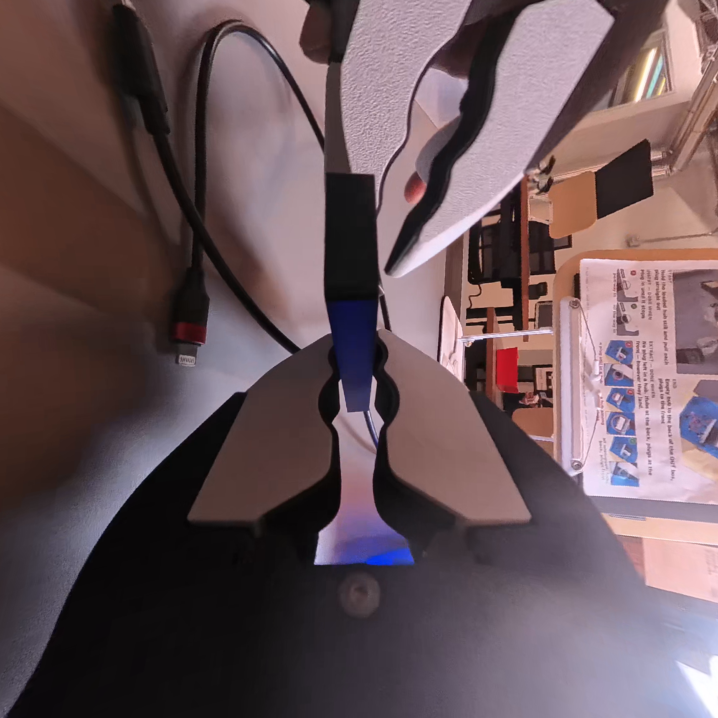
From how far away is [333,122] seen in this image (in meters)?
0.098

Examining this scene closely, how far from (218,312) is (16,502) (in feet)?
0.252

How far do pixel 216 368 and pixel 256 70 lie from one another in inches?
5.18

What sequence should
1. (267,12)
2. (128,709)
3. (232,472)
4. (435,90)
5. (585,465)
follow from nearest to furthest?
(128,709) → (232,472) → (267,12) → (435,90) → (585,465)

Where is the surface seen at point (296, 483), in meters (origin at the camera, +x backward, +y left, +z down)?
(-0.070, 0.013, 0.026)

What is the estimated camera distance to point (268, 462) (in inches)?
2.94

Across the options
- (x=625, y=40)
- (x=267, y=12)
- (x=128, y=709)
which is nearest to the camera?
(x=128, y=709)

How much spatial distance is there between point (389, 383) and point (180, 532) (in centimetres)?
6.1

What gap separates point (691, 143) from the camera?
3685 millimetres

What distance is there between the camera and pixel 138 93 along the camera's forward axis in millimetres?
96

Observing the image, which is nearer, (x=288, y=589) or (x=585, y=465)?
(x=288, y=589)

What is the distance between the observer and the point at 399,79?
3.63 inches

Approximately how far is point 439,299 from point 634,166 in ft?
6.273

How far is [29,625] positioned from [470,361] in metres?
1.844

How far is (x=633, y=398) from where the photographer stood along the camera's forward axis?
1.302 feet

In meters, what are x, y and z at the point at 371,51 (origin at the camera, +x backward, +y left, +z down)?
(-0.088, -0.003, -0.080)

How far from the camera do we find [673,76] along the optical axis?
3.863 m

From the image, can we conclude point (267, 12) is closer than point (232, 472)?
No

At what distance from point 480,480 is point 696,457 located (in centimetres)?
48.0

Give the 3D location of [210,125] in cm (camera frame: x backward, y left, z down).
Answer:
(-12.6, 5.6, -8.7)

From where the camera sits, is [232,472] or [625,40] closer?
[232,472]

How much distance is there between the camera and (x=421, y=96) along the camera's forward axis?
1.178 feet

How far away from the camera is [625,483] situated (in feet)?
1.267
